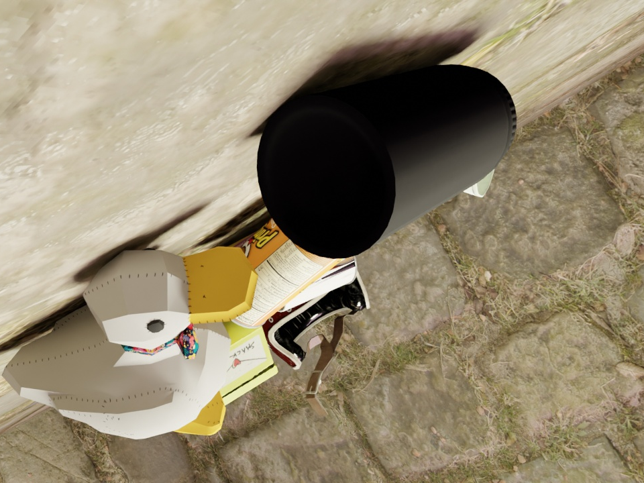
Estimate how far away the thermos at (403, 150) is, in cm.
38.5
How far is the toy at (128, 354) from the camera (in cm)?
53.7
